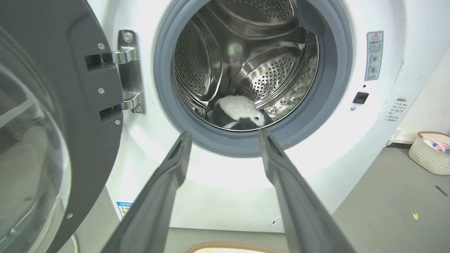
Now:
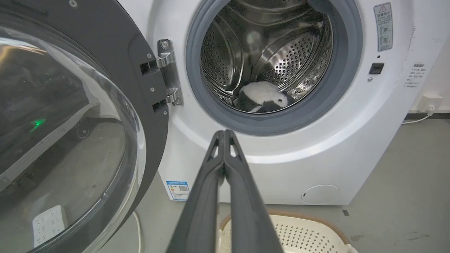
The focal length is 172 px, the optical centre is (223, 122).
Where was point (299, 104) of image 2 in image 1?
[277, 125]
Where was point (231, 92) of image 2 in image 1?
[206, 103]
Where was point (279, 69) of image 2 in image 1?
[257, 85]
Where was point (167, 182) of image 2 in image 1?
[117, 203]
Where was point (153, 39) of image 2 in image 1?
[113, 27]
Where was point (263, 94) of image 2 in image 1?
[239, 109]
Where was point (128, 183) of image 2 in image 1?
[43, 223]
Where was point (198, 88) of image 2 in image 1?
[166, 95]
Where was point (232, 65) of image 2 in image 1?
[210, 75]
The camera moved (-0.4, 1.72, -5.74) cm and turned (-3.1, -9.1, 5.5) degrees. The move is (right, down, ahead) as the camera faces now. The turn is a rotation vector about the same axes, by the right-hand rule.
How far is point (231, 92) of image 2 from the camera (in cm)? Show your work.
Match in image 1: (206, 103)
Lens distortion: small
Without the rotation = (206, 103) rotated by (3.1, 9.1, -5.5) degrees = (231, 94)
Disparity in y = 94 - 92 = 2 px, too small to triangulate
Depth: about 77.9 cm
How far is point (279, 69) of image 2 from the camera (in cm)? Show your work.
Match in image 1: (257, 85)
Lens distortion: small
Without the rotation = (257, 85) rotated by (3.1, 9.1, -5.5) degrees = (283, 69)
Disparity in x = 283 - 279 = 4 px, too small to triangulate
Depth: about 68.1 cm
